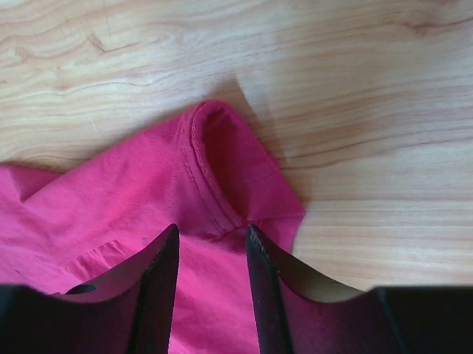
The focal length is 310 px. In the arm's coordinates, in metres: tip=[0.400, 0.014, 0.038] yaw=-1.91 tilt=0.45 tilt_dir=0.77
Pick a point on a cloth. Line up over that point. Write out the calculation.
Cloth: at (48, 230)
Spot straight below the gripper: (218, 221)
Gap right in the image ≈ -0.149 m
Gap up in the image ≈ -0.071 m
Image right, in the arm's axes = (cos(yaw), sin(yaw)) = (cos(-1.91), sin(-1.91)) = (-0.333, -0.943)
Image up, in the arm's axes = (-sin(yaw), cos(yaw)) = (0.943, -0.333)
Move = gap right × image right + gap up × image up = -0.149 × (-0.333, -0.943) + (-0.071) × (0.943, -0.333) = (-0.017, 0.164) m
New position = tip + move = (0.400, 0.014) + (-0.017, 0.164) = (0.383, 0.178) m
Distance to move = √((-0.017)² + 0.164²) = 0.165 m
Already lined up (within 0.02 m)? 0.165 ≥ 0.02, so no
